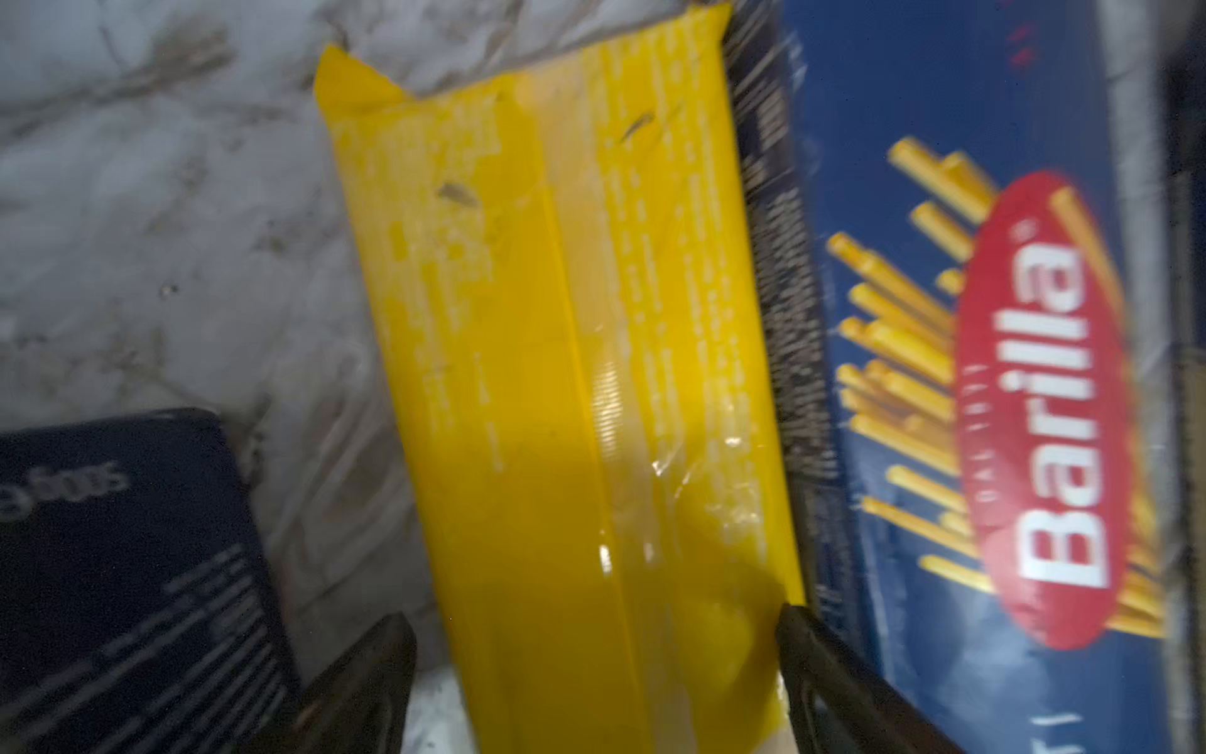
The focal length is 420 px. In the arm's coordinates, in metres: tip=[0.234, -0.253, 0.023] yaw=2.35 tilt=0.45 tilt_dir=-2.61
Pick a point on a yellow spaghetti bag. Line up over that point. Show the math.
Yellow spaghetti bag: at (546, 208)
Where the gripper would land: (596, 631)
Gap right in the picture ≈ -0.010 m
Gap up in the picture ≈ 0.083 m
Picture right, in the arm's axes = (cos(yaw), sin(yaw)) = (cos(2.35), sin(2.35)) = (-0.703, 0.711)
Picture up, in the arm's axes = (-sin(yaw), cos(yaw)) = (-0.711, -0.703)
Move = gap right × picture right + gap up × picture up = -0.010 × (-0.703, 0.711) + 0.083 × (-0.711, -0.703) = (-0.052, -0.065) m
Target = tip + move = (0.234, -0.253) + (-0.052, -0.065) = (0.182, -0.318) m
Distance to move = √((-0.052)² + (-0.065)²) = 0.083 m
Lined up before the move (within 0.02 m)? 0.083 ≥ 0.02, so no
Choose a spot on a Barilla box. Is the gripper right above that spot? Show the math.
Barilla box: at (927, 168)
Where the gripper would land: (596, 631)
Gap right in the picture ≈ 0.057 m
Gap up in the picture ≈ 0.088 m
Picture right, in the arm's axes = (cos(yaw), sin(yaw)) = (cos(2.35), sin(2.35)) = (-0.703, 0.711)
Picture up, in the arm's axes = (-sin(yaw), cos(yaw)) = (-0.711, -0.703)
Move = gap right × picture right + gap up × picture up = 0.057 × (-0.703, 0.711) + 0.088 × (-0.711, -0.703) = (-0.103, -0.021) m
Target = tip + move = (0.234, -0.253) + (-0.103, -0.021) = (0.131, -0.274) m
Distance to move = √((-0.103)² + (-0.021)²) = 0.105 m
Lined up (within 0.02 m)? 0.105 ≥ 0.02, so no
